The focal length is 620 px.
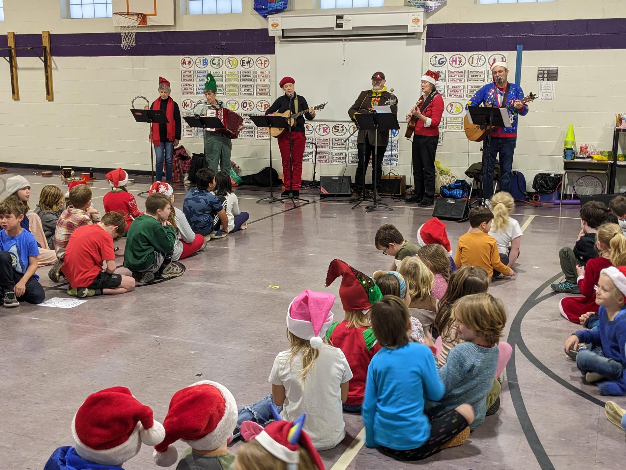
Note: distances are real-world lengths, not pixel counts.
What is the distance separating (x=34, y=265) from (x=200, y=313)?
1.48 meters

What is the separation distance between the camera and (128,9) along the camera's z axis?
488 inches

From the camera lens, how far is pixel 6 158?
47.9 ft

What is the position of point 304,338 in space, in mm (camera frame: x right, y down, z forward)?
(-40, 486, 2916)

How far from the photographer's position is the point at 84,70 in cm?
1337

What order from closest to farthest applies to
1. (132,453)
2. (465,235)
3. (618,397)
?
(132,453) < (618,397) < (465,235)

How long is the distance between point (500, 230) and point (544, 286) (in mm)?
678

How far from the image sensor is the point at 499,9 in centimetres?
1007

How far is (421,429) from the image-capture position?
115 inches

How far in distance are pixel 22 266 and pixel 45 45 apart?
32.9 feet

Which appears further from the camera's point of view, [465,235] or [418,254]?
[465,235]

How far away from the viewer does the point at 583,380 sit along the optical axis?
12.7 ft

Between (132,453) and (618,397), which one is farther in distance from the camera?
(618,397)

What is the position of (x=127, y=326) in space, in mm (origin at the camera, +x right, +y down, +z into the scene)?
(-1441, 707, 4812)

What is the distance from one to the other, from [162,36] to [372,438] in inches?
443

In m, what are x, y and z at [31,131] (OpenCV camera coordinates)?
(-6.43, -2.37, 14.16)

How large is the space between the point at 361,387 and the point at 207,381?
1347 millimetres

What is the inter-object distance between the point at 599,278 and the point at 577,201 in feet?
21.9

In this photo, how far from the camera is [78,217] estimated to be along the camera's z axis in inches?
229

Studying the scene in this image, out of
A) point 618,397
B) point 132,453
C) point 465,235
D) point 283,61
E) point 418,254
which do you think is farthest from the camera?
point 283,61

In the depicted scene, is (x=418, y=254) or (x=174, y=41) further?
(x=174, y=41)

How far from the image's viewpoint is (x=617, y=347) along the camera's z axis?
367 cm

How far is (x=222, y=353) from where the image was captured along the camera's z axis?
427 cm
